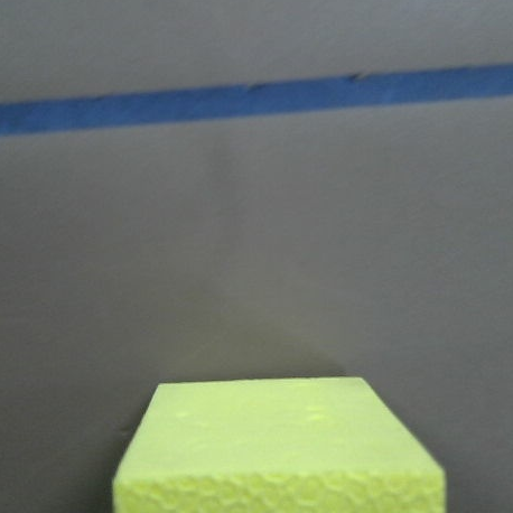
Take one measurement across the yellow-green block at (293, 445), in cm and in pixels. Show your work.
Real size ≈ 6.6 cm
Edges: (130, 445), (420, 445)
Apparent size = 420 - 130 = 290 px
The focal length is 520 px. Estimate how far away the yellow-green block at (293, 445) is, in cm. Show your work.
Depth = focal length · real size / apparent size = 520 · 6.6 / 290 = 11.8 cm
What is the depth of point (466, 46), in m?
0.173
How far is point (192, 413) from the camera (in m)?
0.140
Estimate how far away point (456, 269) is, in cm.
17.4
